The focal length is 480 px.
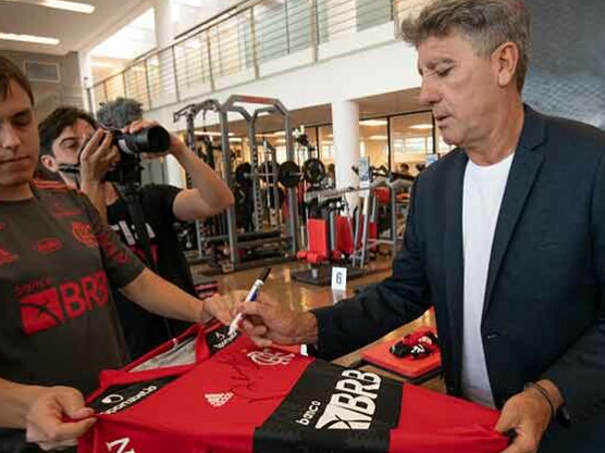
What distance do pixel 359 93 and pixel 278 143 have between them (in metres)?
8.64

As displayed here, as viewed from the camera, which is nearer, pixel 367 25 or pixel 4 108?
pixel 4 108

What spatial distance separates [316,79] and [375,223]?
246 cm

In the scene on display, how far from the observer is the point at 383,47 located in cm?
639

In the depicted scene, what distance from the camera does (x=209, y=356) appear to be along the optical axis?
1224 millimetres

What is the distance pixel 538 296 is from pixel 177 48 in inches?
511

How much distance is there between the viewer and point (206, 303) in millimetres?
1376

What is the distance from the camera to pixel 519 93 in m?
1.10

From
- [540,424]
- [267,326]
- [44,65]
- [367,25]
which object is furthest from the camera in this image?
[44,65]

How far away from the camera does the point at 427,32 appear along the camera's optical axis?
109cm

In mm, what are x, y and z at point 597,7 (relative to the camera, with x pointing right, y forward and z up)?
(2599, 3998, 1933)

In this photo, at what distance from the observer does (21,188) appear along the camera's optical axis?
4.14ft

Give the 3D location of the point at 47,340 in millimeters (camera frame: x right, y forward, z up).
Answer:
(-587, 1151, -265)

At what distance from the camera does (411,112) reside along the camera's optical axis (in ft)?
31.8

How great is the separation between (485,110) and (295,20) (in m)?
10.0

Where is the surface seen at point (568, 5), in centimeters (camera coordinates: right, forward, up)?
(242, 416, 201)

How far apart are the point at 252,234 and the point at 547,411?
21.9ft

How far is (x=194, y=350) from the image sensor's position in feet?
4.15

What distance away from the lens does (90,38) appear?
13481mm

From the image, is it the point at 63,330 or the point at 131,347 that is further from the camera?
the point at 131,347

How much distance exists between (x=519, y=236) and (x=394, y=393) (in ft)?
1.44

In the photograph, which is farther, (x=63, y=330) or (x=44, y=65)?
(x=44, y=65)

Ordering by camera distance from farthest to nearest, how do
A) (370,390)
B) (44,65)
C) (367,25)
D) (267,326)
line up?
(44,65)
(367,25)
(267,326)
(370,390)
